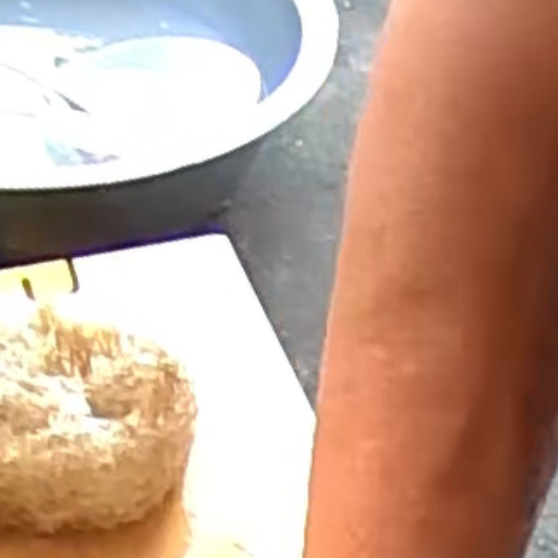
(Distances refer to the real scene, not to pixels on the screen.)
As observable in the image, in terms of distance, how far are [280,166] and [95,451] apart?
0.380m

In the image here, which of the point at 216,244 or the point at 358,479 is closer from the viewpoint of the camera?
the point at 358,479

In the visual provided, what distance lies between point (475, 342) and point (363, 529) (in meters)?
0.042

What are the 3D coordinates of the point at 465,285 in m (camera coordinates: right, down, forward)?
(0.035, 0.002, 0.228)

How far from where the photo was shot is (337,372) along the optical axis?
24.4cm

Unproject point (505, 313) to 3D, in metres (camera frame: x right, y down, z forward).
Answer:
(0.042, 0.007, 0.230)

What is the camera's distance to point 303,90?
0.651 meters

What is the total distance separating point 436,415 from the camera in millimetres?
230

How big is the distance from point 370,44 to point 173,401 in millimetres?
545

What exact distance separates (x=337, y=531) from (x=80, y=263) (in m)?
0.338

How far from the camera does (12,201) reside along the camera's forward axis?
0.558m

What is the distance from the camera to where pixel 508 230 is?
0.227 m

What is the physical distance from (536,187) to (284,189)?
0.532 meters

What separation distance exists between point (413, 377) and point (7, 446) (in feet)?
0.704

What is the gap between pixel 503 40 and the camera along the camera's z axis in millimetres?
222

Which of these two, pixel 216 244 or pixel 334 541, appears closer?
pixel 334 541

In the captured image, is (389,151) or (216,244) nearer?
(389,151)

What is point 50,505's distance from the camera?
426 millimetres

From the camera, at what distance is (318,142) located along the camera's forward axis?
0.789 metres

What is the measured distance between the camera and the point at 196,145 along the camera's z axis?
2.194 feet

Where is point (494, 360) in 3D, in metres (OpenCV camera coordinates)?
(0.041, 0.015, 0.230)
